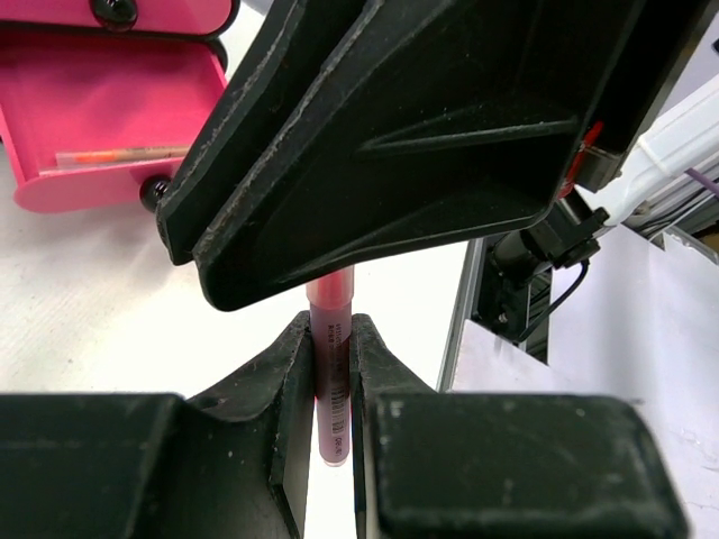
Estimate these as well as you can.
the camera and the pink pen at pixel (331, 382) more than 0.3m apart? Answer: No.
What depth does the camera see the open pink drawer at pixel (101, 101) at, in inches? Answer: Roughly 14.1in from the viewpoint.
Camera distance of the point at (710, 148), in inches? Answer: Maybe 14.3in.
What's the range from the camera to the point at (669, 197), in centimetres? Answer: Its depth is about 69.4cm.
